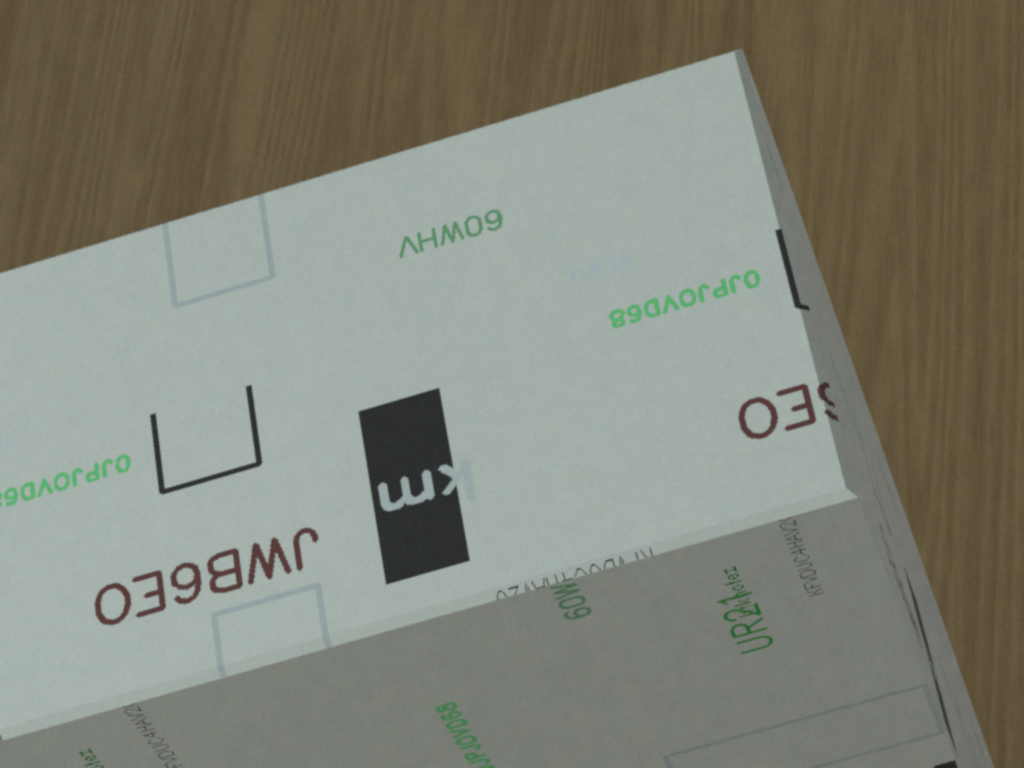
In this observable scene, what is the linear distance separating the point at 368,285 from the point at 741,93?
0.040 m

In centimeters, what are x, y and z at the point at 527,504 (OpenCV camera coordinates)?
(0.1, 1.1, 31.9)

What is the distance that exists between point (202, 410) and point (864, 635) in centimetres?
6.6

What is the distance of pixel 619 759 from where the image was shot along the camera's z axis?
34.1 cm

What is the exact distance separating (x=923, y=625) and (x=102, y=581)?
9.3cm

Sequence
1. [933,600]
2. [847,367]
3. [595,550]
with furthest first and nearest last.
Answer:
[933,600] > [847,367] > [595,550]

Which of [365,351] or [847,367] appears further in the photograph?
[847,367]

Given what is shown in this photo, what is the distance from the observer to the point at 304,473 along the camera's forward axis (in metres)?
0.327

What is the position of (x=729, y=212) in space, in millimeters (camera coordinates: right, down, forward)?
(20, -16, 330)

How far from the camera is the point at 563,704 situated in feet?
1.087

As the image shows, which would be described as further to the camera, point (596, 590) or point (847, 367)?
point (847, 367)

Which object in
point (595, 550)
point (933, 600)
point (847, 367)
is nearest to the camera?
point (595, 550)

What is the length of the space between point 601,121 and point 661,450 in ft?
0.127

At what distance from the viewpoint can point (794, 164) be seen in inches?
27.97

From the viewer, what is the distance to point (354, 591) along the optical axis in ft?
1.045

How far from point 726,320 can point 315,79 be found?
44.2 cm

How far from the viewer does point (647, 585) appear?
317 millimetres

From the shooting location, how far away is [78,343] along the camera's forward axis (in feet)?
1.124

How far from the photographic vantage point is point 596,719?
33.5 centimetres

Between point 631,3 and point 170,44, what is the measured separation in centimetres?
10.4

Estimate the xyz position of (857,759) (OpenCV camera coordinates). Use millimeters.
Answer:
(34, 37, 349)

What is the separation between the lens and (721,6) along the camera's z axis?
2.421 ft
